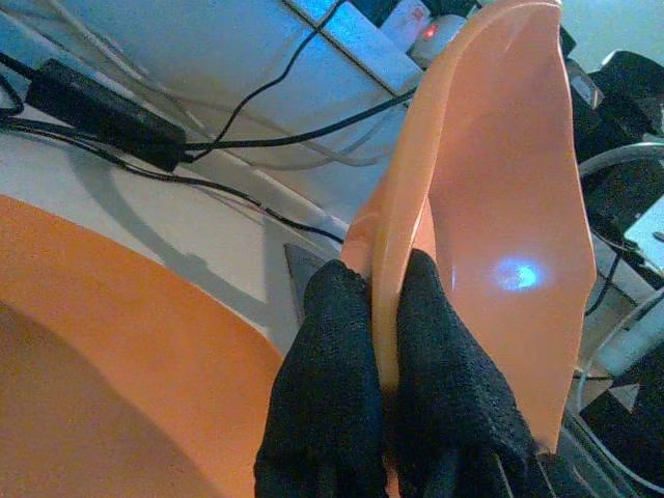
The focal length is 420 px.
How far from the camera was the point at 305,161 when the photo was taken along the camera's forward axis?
0.492m

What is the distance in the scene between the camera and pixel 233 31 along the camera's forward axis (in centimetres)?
40.0

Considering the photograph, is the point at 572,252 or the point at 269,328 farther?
the point at 269,328

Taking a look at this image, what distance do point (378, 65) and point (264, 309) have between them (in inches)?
11.07

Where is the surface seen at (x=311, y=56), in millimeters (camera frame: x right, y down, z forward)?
(-23, -199, 423)

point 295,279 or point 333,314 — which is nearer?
point 333,314

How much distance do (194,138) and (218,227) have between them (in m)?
0.111

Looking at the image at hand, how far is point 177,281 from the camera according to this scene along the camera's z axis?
0.828 feet

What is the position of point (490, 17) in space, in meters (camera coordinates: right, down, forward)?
(0.040, -0.061, 0.107)

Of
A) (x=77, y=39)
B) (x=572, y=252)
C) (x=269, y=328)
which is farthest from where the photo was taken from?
(x=77, y=39)

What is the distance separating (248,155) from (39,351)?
339 mm

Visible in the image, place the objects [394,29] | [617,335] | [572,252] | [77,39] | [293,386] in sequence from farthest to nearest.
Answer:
1. [617,335]
2. [394,29]
3. [77,39]
4. [572,252]
5. [293,386]

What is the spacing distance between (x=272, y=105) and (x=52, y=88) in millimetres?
194

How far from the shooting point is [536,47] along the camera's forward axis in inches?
5.45

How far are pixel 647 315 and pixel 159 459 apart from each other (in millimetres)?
696

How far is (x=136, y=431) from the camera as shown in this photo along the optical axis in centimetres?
17.3

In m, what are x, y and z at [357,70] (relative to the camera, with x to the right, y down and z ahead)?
(0.024, -0.193, 0.439)

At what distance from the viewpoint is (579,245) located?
213mm

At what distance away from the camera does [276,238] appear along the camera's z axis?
0.460m

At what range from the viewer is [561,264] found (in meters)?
0.217

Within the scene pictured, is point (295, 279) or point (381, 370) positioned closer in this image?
point (381, 370)

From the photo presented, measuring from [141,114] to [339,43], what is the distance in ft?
0.676

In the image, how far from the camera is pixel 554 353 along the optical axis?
0.211m
